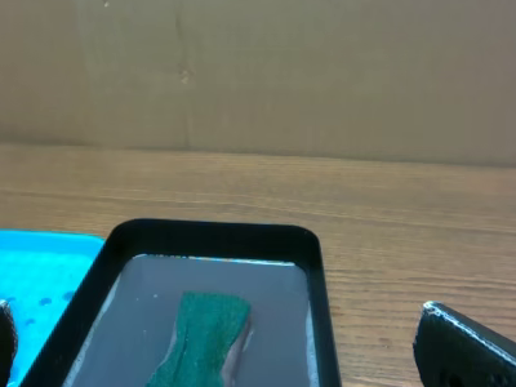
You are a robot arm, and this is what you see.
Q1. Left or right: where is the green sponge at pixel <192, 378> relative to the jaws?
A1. Hmm, left.

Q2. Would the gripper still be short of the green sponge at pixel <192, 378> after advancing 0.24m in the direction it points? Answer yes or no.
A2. No.

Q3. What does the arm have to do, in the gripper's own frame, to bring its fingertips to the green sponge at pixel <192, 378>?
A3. The gripper should go 0.013m to the left, 0.158m down and 0.113m forward.

